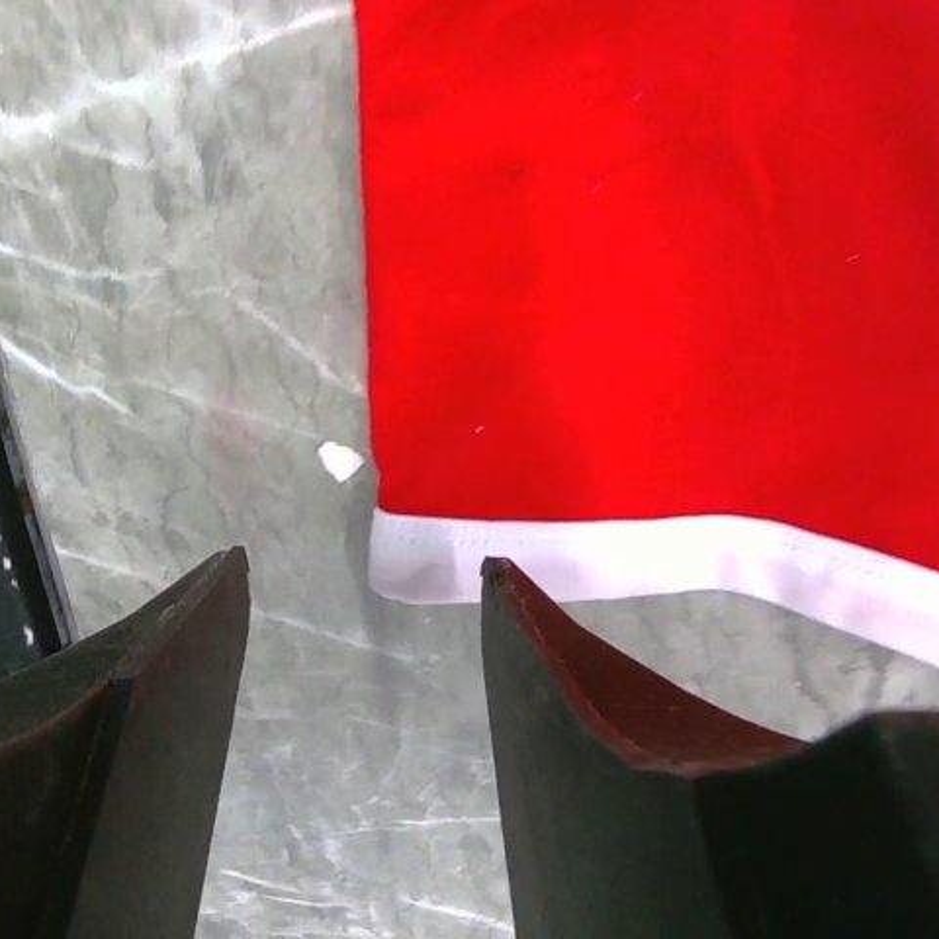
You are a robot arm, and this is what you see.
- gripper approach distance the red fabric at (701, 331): 4.2 cm
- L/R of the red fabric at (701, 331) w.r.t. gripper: right
